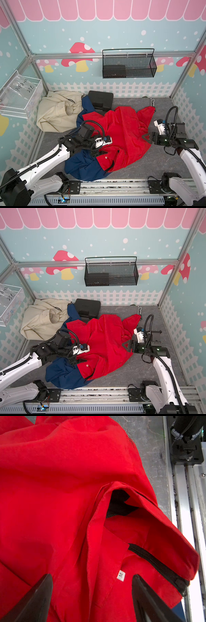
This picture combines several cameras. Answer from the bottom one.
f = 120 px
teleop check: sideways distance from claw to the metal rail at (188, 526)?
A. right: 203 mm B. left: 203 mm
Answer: A.
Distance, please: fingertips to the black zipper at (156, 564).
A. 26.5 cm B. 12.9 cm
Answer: B.
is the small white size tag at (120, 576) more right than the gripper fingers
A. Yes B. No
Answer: A.
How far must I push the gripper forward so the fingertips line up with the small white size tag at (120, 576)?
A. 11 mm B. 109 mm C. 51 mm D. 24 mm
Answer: C.
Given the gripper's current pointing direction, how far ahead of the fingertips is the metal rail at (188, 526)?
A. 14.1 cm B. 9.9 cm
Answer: A.
